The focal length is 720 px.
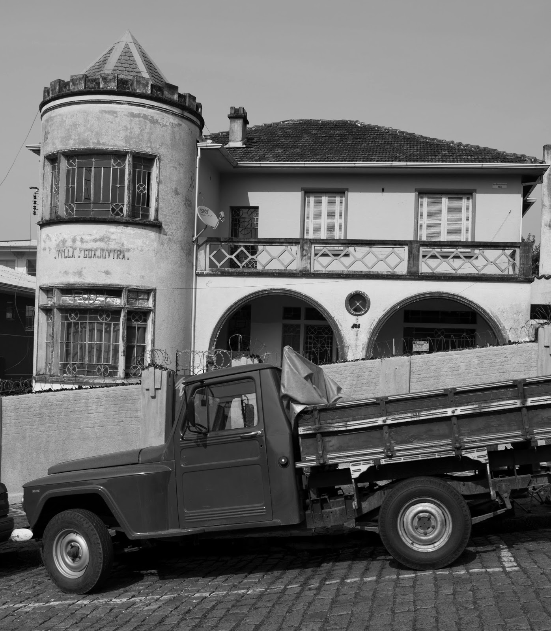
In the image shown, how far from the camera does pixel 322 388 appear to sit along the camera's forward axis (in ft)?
24.5

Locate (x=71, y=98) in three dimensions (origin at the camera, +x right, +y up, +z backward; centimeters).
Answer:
(-443, 472, -1571)

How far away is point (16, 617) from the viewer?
659 cm

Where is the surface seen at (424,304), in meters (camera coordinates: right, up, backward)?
(3.90, 0.29, -18.91)

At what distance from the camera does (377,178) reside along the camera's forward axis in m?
18.6

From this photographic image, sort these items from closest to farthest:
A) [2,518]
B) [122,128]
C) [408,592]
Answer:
[408,592]
[2,518]
[122,128]

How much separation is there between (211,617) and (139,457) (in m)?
1.87

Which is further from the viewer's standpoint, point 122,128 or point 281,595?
point 122,128

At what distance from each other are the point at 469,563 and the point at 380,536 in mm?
914

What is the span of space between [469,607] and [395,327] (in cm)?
1365

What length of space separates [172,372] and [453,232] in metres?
9.42

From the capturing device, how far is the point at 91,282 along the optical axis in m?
15.5

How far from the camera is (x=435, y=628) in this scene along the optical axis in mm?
5387

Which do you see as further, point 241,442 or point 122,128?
point 122,128

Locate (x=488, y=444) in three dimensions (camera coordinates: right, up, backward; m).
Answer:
(1.95, -1.18, -6.63)

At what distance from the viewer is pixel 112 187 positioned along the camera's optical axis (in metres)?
15.7

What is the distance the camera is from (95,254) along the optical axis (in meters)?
15.6

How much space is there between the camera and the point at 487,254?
16797mm

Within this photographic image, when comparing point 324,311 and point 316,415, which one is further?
point 324,311

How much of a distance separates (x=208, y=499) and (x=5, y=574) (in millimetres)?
2959

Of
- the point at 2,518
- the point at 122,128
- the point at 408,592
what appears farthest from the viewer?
the point at 122,128

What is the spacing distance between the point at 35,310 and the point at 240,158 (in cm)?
653

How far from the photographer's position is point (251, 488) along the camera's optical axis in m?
6.92
